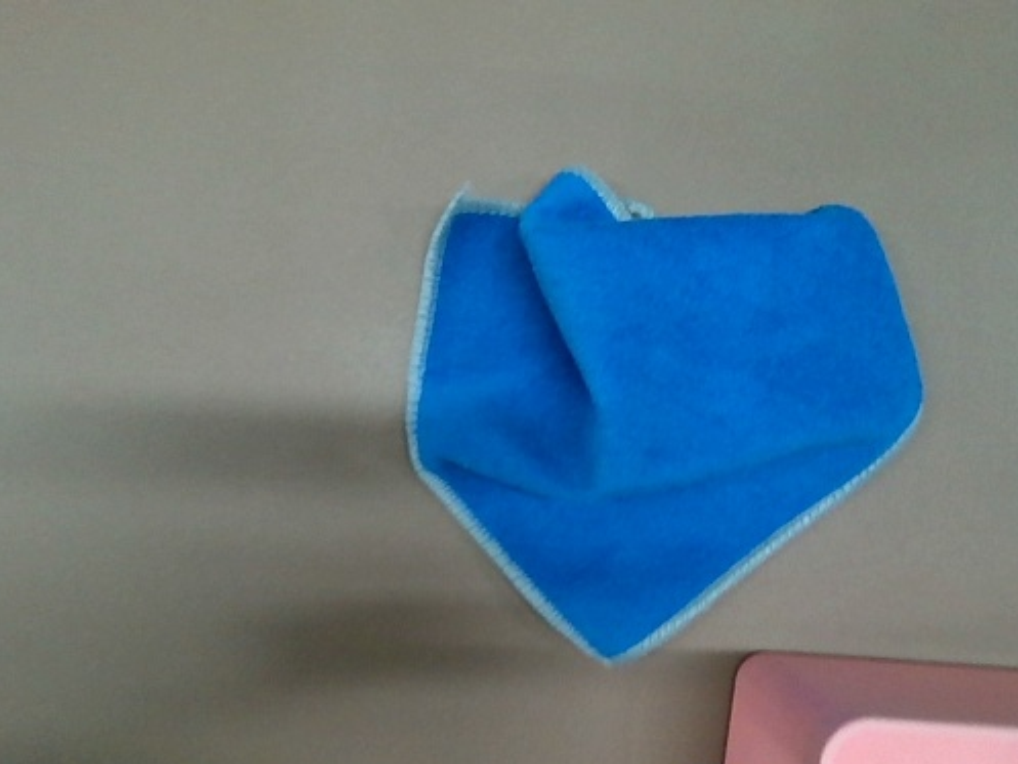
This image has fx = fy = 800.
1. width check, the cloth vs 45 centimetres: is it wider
Nope.
